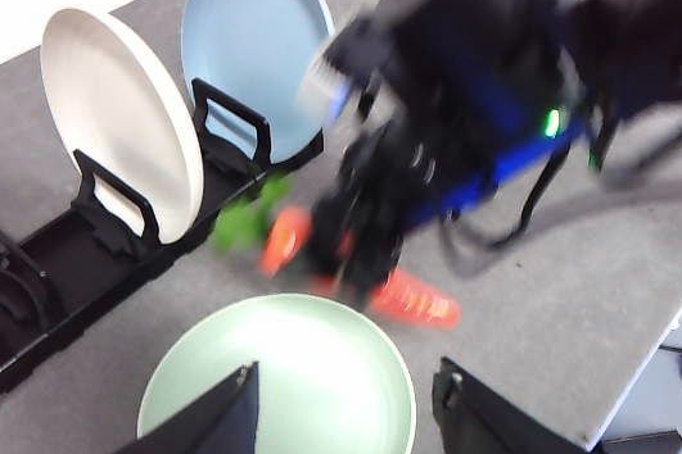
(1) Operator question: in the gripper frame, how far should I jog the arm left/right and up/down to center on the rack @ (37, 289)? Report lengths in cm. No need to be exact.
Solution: You'd move 26 cm left and 12 cm down.
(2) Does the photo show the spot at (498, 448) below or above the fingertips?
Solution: In the photo, the spot at (498, 448) is below the fingertips.
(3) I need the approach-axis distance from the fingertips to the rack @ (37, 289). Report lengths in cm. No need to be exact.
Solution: Still 34 cm.
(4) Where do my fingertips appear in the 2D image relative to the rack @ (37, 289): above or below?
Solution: The fingertips appear below the rack @ (37, 289) in the 2D image.
